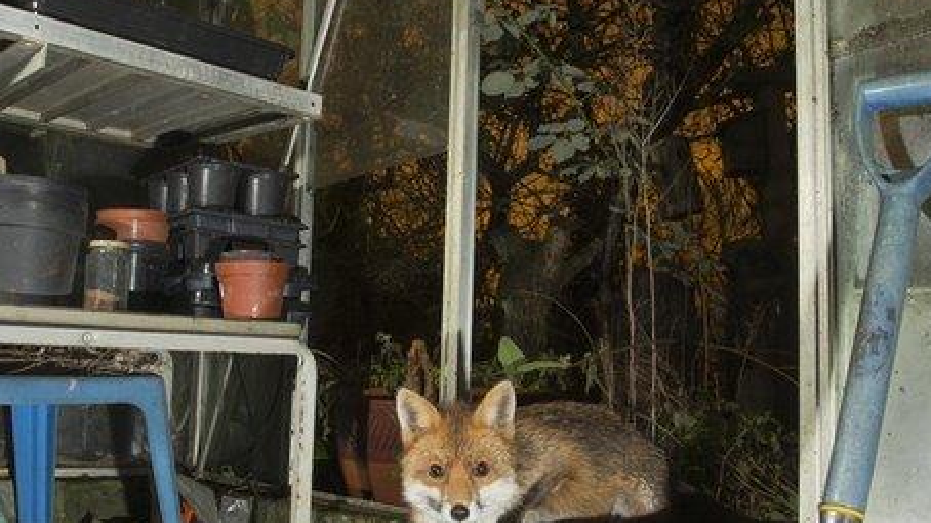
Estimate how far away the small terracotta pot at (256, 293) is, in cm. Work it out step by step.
Edge pixels: (216, 279), (289, 279)
Real size ≈ 24.8 cm
Apparent size = 289 - 216 = 73 px
Focal length ≈ 870 px
Distance = focal length * real size / apparent size = 870 * 24.8 / 73 = 295.6 cm
